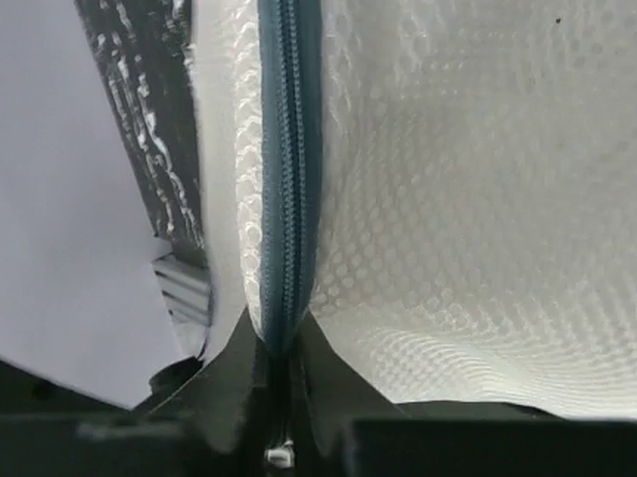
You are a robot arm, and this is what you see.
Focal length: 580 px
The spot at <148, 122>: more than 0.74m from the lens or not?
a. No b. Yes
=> a
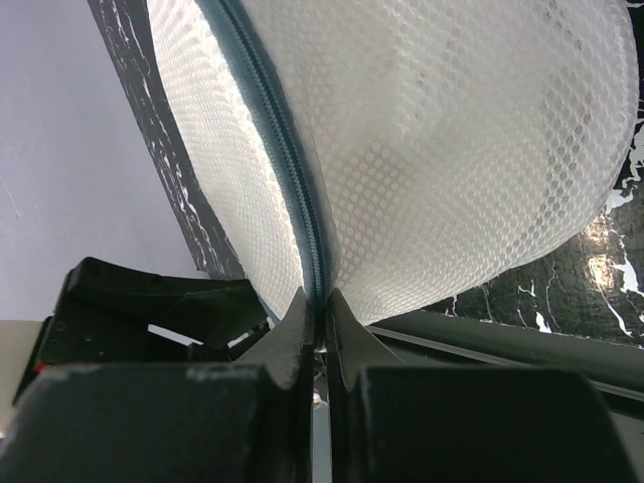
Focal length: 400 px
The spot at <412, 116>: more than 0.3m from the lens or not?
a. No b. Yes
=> a
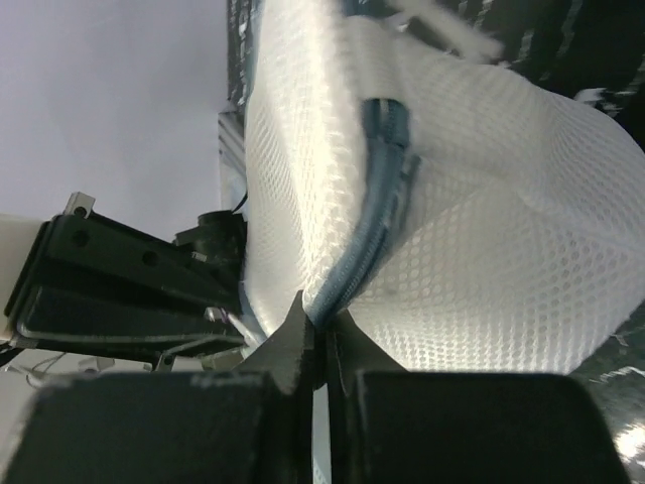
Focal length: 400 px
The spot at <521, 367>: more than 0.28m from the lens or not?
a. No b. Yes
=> a
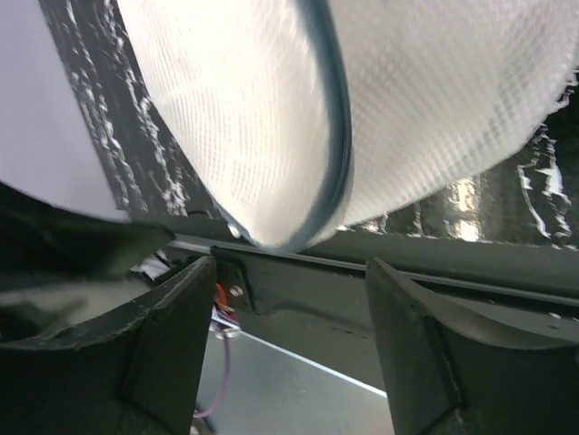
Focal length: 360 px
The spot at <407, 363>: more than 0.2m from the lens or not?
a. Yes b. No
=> b
